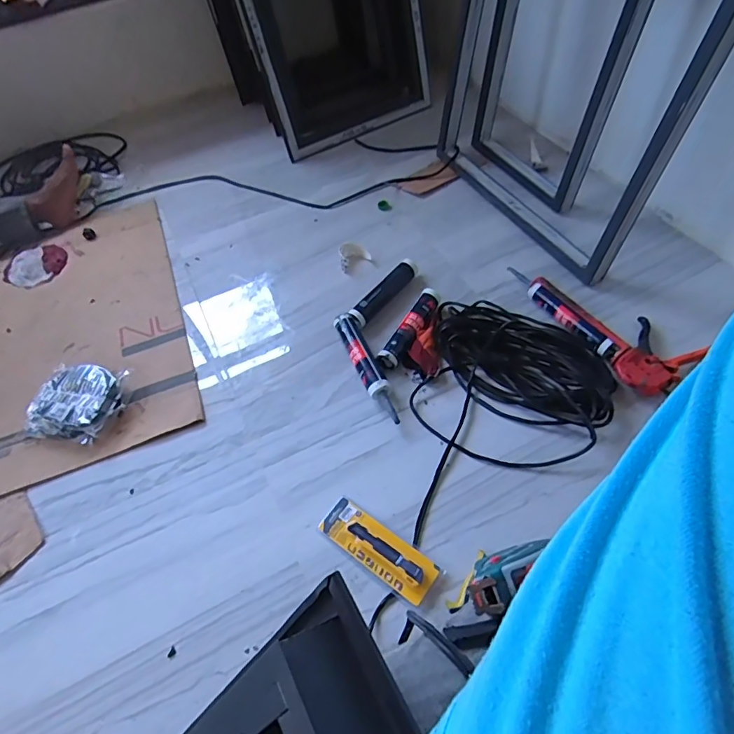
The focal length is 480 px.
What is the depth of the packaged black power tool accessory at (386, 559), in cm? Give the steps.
Endpoints: (329, 511), (430, 590)
Actual size ≈ 21.5 cm
Apparent size = sqrt((430 - 329)^2 + (590 - 511)^2) = 128 px
Distance from the camera = focal length * actual size / apparent size = 480 * 21.5 / 128 = 80.6 cm
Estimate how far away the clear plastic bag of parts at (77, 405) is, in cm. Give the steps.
Endpoints: (28, 406), (125, 405)
Actual size ≈ 20.5 cm
Apparent size = sqrt((125 - 28)^2 + (406 - 405)^2) = 97 px
Distance from the camera = focal length * actual size / apparent size = 480 * 20.5 / 97 = 101.4 cm
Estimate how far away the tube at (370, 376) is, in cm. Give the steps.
Endpoints: (342, 314), (396, 424)
Actual size ≈ 25.7 cm
Apparent size = sqrt((396 - 342)^2 + (424 - 314)^2) = 123 px
Distance from the camera = focal length * actual size / apparent size = 480 * 25.7 / 123 = 100.3 cm
